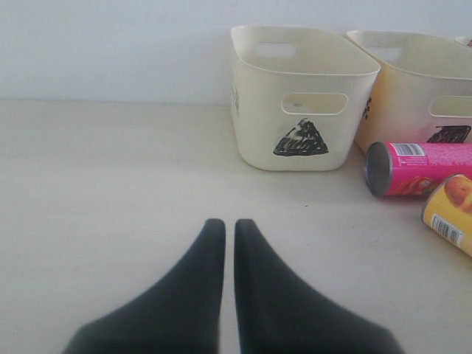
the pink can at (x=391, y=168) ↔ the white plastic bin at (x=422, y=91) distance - 107 millimeters
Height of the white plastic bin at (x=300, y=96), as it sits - 144 millimeters
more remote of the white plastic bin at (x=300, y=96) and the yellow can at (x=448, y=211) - the white plastic bin
